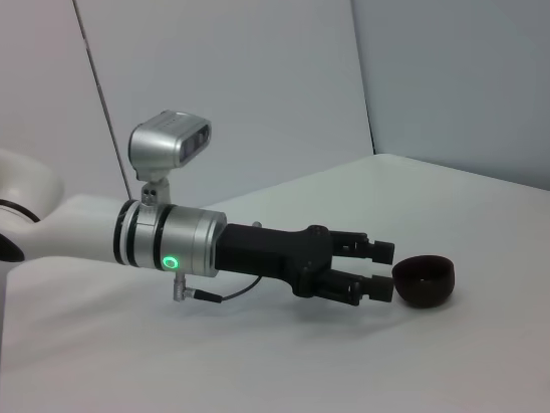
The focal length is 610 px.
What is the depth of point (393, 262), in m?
0.60
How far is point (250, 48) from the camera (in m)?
0.90
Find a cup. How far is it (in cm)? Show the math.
Location: (423, 278)
Endpoints: (393, 281), (454, 281)
Apparent size = 454 - 393 = 61 px
Actual size ≈ 4.8 cm
Distance = focal length * actual size / apparent size = 610 * 4.8 / 61 = 48.0 cm
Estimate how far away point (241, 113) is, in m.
0.91
